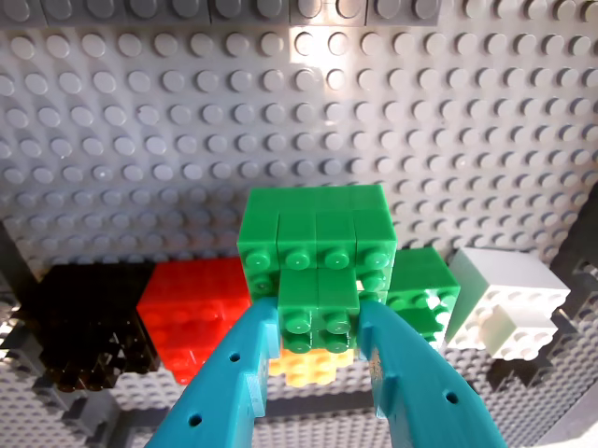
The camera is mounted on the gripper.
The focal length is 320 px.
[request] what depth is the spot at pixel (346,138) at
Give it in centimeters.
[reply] About 8.5 centimeters.
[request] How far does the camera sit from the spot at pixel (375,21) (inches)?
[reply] About 2.5 inches.
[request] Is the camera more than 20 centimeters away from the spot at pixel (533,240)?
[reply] No.
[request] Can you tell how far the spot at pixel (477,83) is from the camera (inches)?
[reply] About 3.2 inches.
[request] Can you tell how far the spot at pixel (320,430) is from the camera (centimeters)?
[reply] About 18.5 centimeters.
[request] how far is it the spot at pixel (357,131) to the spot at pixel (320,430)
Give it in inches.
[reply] About 6.9 inches.
